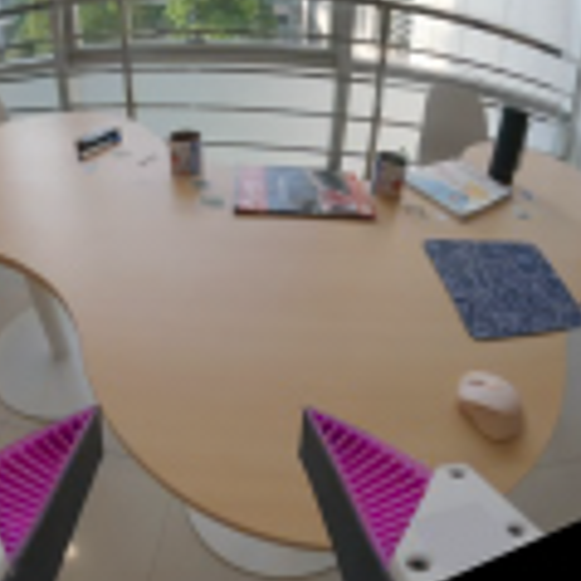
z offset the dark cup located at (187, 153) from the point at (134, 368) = 36 cm.
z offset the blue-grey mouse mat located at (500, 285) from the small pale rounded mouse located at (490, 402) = 21 cm.
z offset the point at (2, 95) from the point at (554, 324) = 136 cm.
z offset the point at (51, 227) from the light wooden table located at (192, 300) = 10 cm.
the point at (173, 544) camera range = 97 cm.
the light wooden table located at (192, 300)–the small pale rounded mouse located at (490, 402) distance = 43 cm.
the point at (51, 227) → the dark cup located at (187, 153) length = 32 cm.
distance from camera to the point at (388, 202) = 87 cm.
